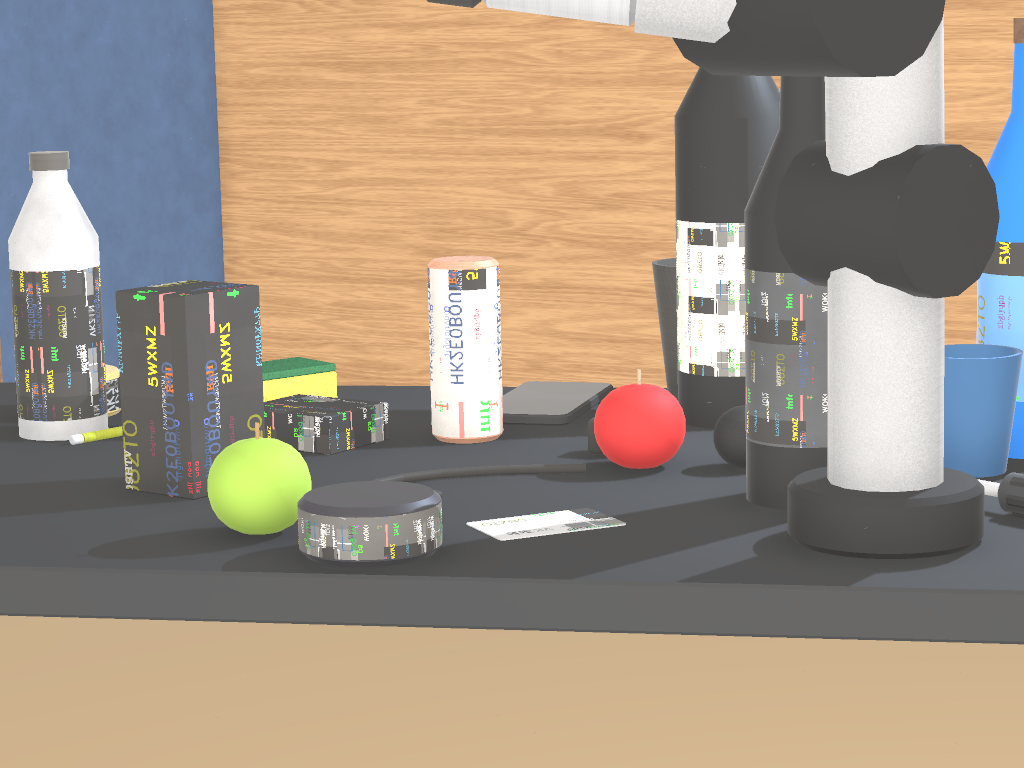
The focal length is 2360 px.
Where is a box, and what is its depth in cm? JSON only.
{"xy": [326, 423], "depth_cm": 169.8}
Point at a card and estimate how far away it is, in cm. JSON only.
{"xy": [545, 524], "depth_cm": 145.5}
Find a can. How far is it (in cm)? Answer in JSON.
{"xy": [370, 523], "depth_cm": 135.1}
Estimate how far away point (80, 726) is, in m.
3.201
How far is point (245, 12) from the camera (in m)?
5.289
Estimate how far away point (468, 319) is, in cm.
171.6
